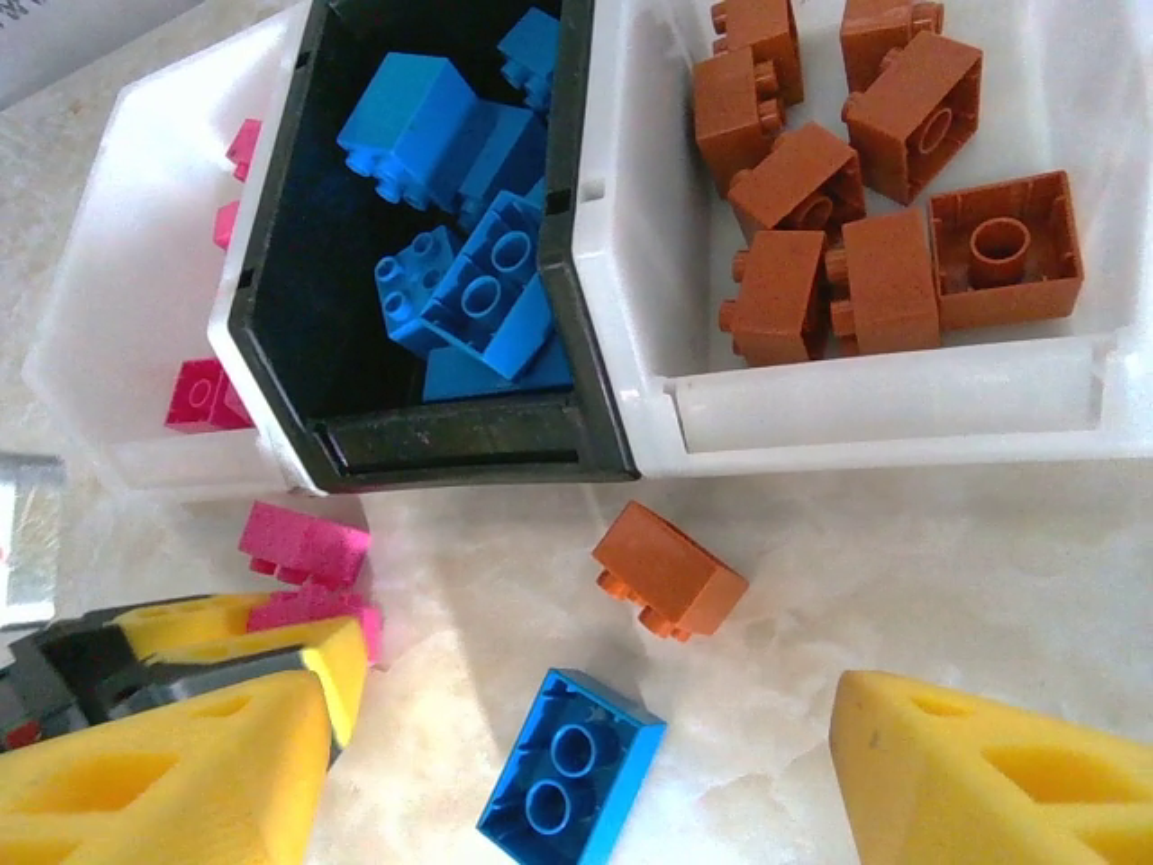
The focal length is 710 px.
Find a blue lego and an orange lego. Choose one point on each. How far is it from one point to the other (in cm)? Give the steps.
Blue lego: pixel (568, 784), depth ~ 18.7 cm
Orange lego: pixel (671, 570), depth ~ 18.2 cm
Offset across the image ~ 6.4 cm
Depth offset = 18.7 - 18.2 = 0.5 cm
Total distance = sqrt(offset across the image**2 + depth offset**2) = sqrt(6.4**2 + 0.5**2) = 6.4 cm
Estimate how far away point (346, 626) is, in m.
0.23
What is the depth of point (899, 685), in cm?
8.4
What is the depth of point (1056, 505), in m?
0.18
